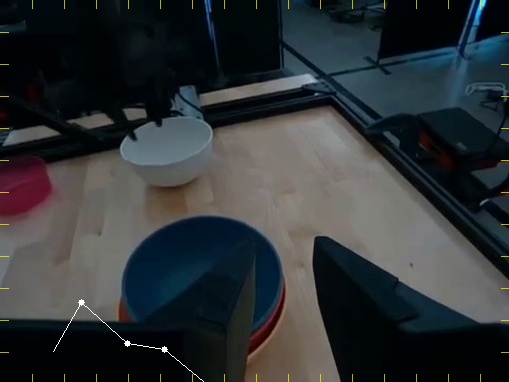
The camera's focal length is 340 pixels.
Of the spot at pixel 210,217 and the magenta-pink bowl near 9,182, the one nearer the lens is the spot at pixel 210,217.
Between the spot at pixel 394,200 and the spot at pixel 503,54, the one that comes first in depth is the spot at pixel 394,200.
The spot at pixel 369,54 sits 354.3 cm from the camera.
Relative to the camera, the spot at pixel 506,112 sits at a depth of 240.7 cm.
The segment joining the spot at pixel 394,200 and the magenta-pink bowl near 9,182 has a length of 63.0 cm.
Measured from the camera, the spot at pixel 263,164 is 61.4 cm away.
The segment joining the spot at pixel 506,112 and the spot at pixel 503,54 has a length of 133.6 cm.
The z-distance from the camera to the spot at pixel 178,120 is 61.3 cm.
